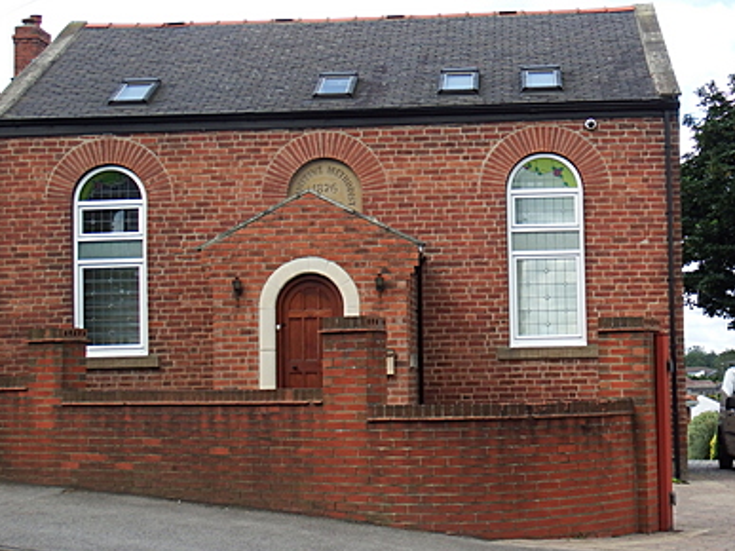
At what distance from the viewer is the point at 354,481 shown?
36.8 ft

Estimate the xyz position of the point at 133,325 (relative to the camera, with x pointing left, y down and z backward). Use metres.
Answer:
(3.36, 0.72, -18.90)

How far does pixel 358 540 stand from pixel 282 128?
31.1 feet

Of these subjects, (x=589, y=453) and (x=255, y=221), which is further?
(x=255, y=221)

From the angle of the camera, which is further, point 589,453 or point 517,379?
point 517,379

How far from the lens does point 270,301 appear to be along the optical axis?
17.1m

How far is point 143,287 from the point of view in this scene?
1886 centimetres

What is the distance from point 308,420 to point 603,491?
265cm

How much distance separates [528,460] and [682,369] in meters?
7.93

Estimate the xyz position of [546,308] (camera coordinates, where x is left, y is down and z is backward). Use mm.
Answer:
(-2500, 465, -18282)

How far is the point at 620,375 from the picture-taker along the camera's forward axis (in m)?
11.9

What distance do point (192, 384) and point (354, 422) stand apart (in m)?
7.70

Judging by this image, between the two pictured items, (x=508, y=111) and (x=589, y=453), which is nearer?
(x=589, y=453)

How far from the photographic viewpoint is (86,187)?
1913 cm

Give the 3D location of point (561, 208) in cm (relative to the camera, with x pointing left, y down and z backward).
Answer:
(-274, -95, -1841)

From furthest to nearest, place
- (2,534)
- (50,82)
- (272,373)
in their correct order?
(50,82) → (272,373) → (2,534)

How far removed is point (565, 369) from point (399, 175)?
11.8 ft

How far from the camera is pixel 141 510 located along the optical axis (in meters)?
11.2

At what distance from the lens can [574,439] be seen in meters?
11.3

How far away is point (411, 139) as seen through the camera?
18.6 m

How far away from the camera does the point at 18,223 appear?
62.3 ft

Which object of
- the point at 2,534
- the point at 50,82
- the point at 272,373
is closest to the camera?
the point at 2,534

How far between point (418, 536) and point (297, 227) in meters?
7.03
